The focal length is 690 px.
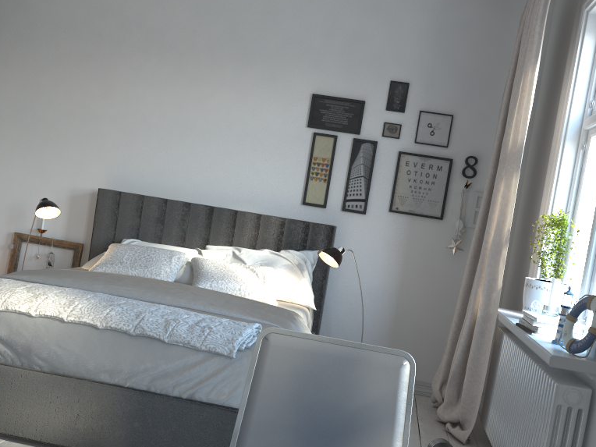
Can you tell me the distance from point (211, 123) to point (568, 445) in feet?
10.8

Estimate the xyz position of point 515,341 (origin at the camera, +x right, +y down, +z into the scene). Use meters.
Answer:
(1.06, 0.57, 3.33)

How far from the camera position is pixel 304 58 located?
4814mm

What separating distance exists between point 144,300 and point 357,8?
2.54 m

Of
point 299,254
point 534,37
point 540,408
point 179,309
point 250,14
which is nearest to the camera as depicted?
point 540,408

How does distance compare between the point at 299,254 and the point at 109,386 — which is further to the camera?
the point at 299,254

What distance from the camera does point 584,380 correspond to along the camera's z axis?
8.46 feet

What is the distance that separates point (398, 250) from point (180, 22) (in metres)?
2.21

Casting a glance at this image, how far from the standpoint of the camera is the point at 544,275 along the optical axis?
3.47 meters

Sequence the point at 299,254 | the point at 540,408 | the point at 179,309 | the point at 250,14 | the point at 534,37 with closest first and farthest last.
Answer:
the point at 540,408, the point at 179,309, the point at 534,37, the point at 299,254, the point at 250,14

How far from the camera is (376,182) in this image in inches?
187

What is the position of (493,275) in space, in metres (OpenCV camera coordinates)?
(1.05, 0.28, 3.69)

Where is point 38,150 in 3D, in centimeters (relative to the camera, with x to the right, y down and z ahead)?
(-189, -53, 508)

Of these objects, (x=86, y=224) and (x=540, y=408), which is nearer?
(x=540, y=408)

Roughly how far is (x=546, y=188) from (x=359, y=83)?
5.17ft

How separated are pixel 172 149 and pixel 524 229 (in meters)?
2.46

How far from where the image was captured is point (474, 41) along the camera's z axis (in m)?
4.66

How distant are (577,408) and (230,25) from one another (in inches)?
138

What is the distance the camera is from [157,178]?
4955mm

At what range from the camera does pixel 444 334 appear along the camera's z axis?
4.68 m

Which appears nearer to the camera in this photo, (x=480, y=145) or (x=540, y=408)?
(x=540, y=408)

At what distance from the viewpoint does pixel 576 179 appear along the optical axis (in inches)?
140

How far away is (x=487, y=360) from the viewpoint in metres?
3.61
